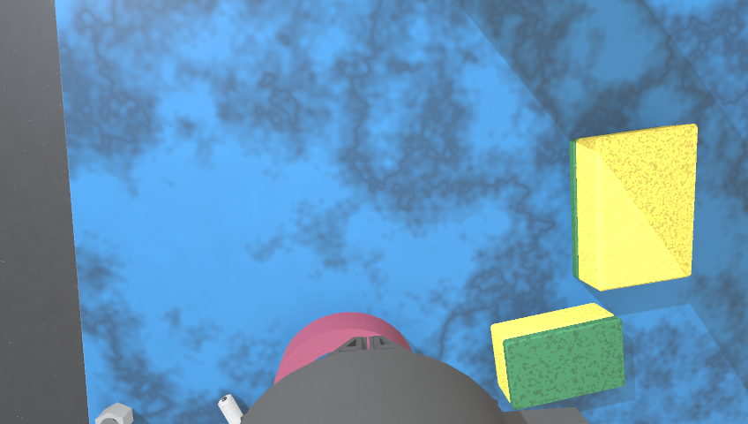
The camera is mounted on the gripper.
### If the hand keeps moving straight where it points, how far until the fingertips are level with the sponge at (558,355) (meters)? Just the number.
0.087

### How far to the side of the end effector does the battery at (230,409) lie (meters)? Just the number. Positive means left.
0.100

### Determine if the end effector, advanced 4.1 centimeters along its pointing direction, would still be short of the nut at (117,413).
Yep.

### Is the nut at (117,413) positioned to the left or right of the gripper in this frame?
left

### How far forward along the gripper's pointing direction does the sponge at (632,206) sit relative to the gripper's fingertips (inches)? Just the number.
3.4

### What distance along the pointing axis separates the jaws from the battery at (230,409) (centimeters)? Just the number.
10.1

